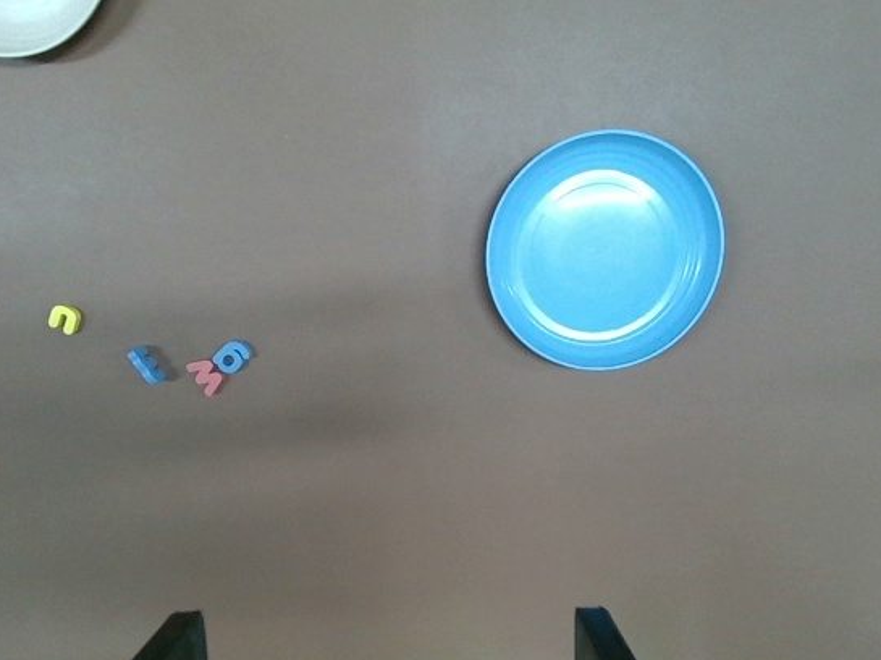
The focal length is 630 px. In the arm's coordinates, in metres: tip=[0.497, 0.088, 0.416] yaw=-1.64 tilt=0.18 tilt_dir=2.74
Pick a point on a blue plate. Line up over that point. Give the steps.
Blue plate: pixel (608, 230)
Where the gripper would land: (443, 323)
Gap right in the picture ≈ 0.142 m
Gap up in the picture ≈ 0.081 m
Picture right, in the arm's axes = (cos(yaw), sin(yaw)) = (cos(-1.64), sin(-1.64)) = (-0.069, -0.998)
Picture up, in the arm's axes = (-sin(yaw), cos(yaw)) = (0.998, -0.069)
Move = gap right × picture right + gap up × picture up = 0.142 × (-0.069, -0.998) + 0.081 × (0.998, -0.069) = (0.071, -0.147) m
Target = tip + move = (0.497, 0.088) + (0.071, -0.147) = (0.568, -0.059) m
Distance to move = √(0.071² + (-0.147)²) = 0.163 m
Lined up before moving (within 0.02 m)? 0.163 ≥ 0.02, so no
